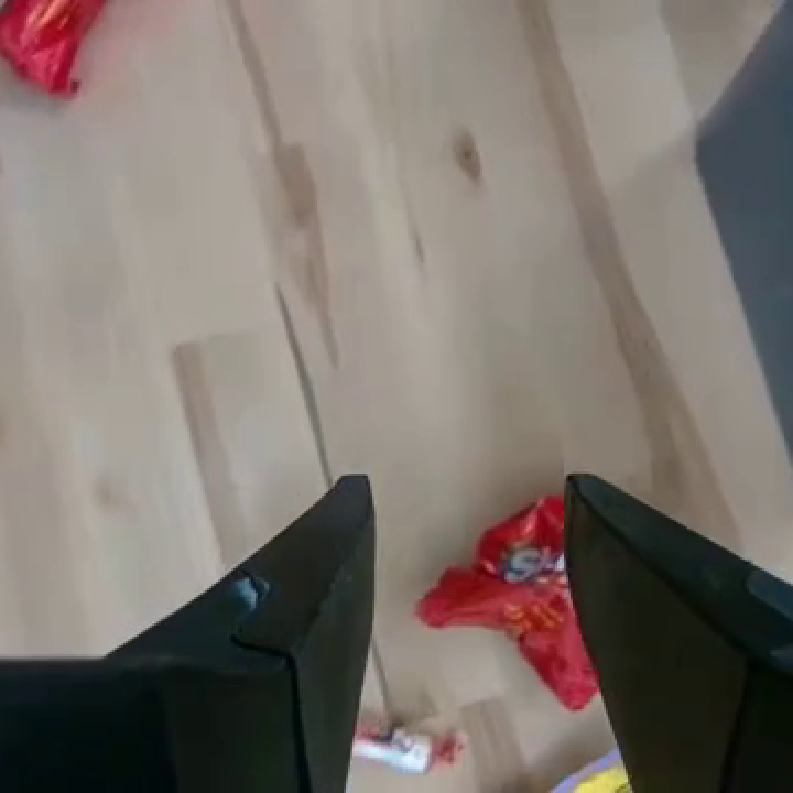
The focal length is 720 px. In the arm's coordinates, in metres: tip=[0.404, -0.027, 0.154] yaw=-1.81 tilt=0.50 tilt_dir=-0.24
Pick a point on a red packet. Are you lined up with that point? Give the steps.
Red packet: at (516, 595)
Going straight down, the gripper lands at: (447, 502)
Error right in the picture: about 0.022 m
Error up in the picture: about -0.031 m
Picture right, in the arm's axes = (cos(yaw), sin(yaw)) = (cos(-1.81), sin(-1.81)) = (-0.237, -0.972)
Picture up, in the arm's axes = (-sin(yaw), cos(yaw)) = (0.972, -0.237)
Move = error right * picture right + error up * picture up = 0.022 * (-0.237, -0.972) + (-0.031) * (0.972, -0.237) = (-0.035, -0.014) m
Target = tip + move = (0.404, -0.027) + (-0.035, -0.014) = (0.369, -0.041) m
Length of the move = sqrt((-0.035)^2 + (-0.014)^2) = 0.038 m
Lined up (within 0.02 m)? 0.038 >= 0.02, so no
